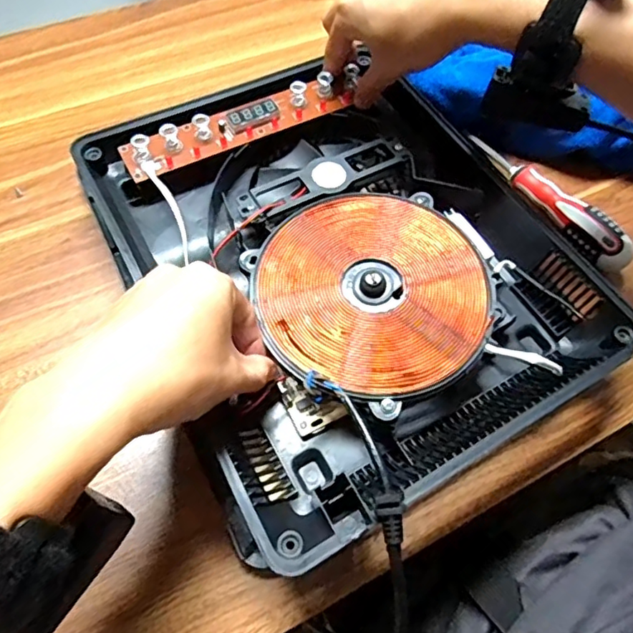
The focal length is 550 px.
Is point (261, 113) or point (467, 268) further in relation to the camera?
point (261, 113)

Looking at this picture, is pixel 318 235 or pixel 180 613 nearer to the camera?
pixel 180 613

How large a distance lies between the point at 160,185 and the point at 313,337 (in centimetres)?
16.3

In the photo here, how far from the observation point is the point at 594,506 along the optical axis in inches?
16.75

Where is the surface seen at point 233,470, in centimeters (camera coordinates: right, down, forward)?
(-4.4, 8.2, 29.9)

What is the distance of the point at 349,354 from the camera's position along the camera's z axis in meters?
0.339

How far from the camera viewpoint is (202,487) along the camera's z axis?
0.346m

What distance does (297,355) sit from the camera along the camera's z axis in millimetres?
340

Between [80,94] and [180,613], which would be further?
[80,94]

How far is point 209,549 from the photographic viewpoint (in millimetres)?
336

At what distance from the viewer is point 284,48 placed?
554 mm

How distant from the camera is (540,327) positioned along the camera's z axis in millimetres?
394

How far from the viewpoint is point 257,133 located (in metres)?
0.431

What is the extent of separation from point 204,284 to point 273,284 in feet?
0.286

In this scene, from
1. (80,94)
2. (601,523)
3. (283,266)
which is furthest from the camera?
(80,94)

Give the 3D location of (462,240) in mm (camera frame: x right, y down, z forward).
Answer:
(102, -53, 381)

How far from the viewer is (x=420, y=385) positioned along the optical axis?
0.327 metres

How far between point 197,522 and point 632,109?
14.16 inches

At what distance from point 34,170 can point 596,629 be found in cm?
54.1

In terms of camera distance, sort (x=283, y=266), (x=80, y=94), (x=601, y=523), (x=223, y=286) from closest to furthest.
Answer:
(x=223, y=286) < (x=283, y=266) < (x=601, y=523) < (x=80, y=94)

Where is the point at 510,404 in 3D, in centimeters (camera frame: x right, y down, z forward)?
(12.5, 5.6, 35.6)

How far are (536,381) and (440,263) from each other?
0.324 feet

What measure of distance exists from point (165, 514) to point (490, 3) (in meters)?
0.367
